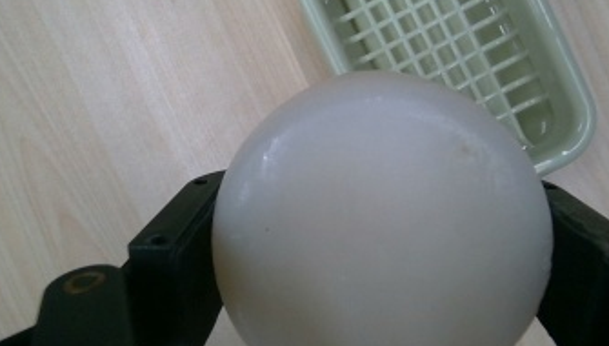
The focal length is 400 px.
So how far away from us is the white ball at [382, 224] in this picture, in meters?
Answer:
0.068 meters
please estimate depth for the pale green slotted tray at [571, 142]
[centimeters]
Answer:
14.8 centimeters
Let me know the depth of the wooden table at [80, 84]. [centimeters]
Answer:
20.2 centimeters
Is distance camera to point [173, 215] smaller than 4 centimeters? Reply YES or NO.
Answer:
NO
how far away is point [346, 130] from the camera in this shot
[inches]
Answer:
2.6 inches
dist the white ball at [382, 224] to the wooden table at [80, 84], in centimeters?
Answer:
19.1 centimeters
